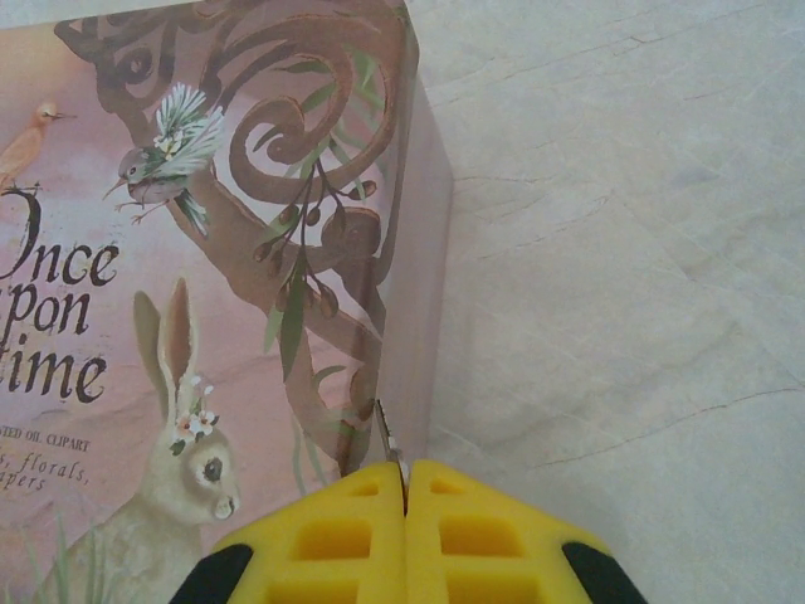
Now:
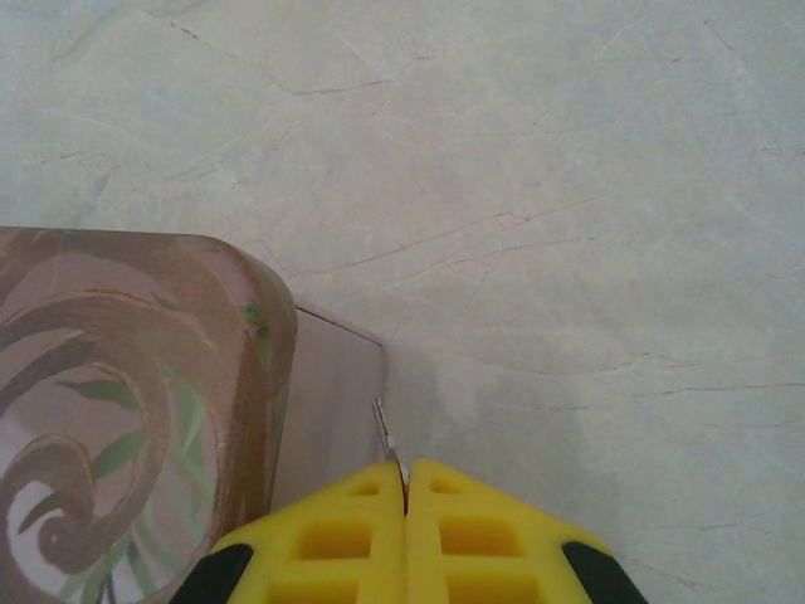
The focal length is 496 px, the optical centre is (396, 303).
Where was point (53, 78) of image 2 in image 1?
out of view
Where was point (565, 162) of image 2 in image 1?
out of view
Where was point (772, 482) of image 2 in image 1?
[577, 109]
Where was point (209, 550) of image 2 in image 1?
on the gripper
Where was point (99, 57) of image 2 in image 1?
out of view
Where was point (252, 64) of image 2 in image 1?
out of view
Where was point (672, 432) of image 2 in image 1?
[513, 98]
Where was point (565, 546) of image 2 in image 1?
on the gripper
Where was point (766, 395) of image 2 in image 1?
[569, 62]
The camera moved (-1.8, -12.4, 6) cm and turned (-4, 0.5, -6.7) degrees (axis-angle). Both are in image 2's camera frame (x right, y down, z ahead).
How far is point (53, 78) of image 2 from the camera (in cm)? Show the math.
Same point in image 1: out of view, so can't triangulate
Depth by eye: about 21.3 cm
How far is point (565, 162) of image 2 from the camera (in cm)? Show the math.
Same point in image 1: out of view, so can't triangulate
Depth by eye: about 15.3 cm
